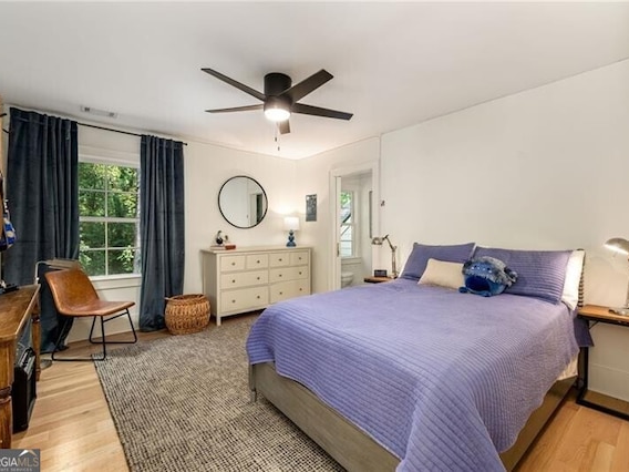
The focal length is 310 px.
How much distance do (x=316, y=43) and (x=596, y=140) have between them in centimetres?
215

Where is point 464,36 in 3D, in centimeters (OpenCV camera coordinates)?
(92, -122, 185)

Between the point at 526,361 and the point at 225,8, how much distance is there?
235 centimetres

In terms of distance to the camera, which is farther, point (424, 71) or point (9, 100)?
point (9, 100)

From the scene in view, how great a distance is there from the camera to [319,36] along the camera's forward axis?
1.87 meters

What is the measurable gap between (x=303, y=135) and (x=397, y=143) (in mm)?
1142

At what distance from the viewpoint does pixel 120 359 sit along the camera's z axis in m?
2.87

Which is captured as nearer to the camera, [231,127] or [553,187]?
[553,187]

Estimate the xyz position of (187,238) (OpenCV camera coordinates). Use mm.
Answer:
(-1635, 35, 4073)

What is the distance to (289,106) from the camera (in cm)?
227

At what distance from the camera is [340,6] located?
64.2 inches

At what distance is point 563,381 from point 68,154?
182 inches

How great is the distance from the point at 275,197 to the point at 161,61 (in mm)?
2801

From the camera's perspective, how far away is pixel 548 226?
96.2 inches

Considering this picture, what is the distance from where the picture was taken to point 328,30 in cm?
182

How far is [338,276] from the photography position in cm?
447

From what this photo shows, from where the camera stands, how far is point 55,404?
84.6 inches

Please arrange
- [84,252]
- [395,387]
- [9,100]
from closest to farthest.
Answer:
1. [395,387]
2. [9,100]
3. [84,252]

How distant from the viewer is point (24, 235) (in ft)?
9.76

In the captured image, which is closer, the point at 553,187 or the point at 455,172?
the point at 553,187

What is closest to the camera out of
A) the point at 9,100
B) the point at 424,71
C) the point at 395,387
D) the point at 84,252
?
the point at 395,387

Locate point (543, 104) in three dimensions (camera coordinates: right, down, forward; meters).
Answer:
(1.88, -1.08, 2.46)

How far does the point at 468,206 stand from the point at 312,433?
2416mm
